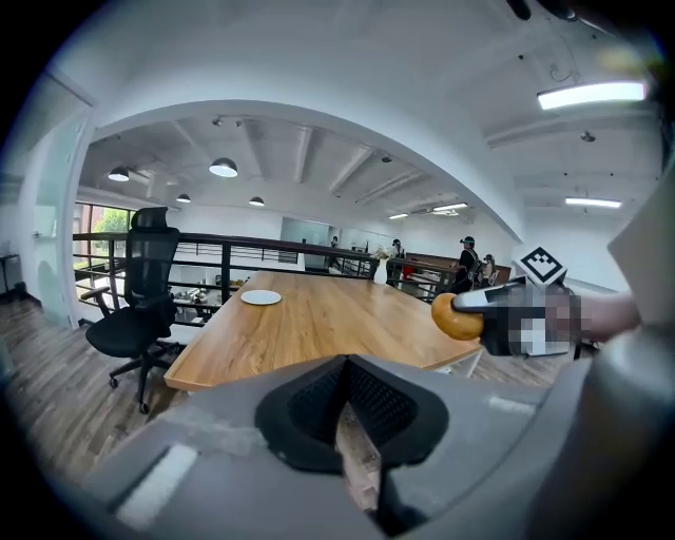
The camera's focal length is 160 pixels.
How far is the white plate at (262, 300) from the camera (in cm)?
60.5
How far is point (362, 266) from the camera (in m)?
4.842
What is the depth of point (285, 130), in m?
2.988
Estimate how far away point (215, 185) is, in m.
4.911
